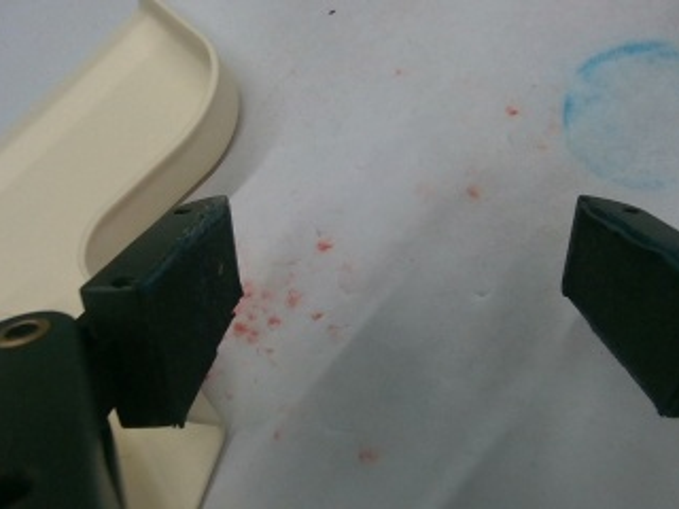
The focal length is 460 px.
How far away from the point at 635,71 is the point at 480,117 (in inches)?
1.79

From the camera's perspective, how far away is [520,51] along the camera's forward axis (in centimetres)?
14.1

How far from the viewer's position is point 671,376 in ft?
0.23

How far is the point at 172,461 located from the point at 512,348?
0.305 feet

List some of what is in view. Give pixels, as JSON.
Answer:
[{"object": "faint blue ring", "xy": [658, 115]}]

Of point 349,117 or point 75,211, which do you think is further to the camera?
point 75,211

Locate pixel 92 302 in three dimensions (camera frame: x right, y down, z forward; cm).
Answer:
(-3.8, 0.7, 7.4)

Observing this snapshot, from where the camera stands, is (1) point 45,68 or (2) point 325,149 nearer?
(2) point 325,149

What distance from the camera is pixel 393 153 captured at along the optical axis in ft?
0.47

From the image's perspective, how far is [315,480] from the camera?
0.372ft

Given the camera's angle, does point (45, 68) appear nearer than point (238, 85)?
No

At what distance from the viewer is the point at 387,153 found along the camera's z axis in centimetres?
14.3

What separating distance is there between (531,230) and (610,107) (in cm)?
4.4

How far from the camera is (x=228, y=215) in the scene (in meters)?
0.10

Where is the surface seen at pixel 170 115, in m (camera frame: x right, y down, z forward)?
(-0.063, -0.052, 0.179)

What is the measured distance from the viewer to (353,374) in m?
0.12

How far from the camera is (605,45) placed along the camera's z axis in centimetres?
13.1

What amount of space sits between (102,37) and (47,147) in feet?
0.20
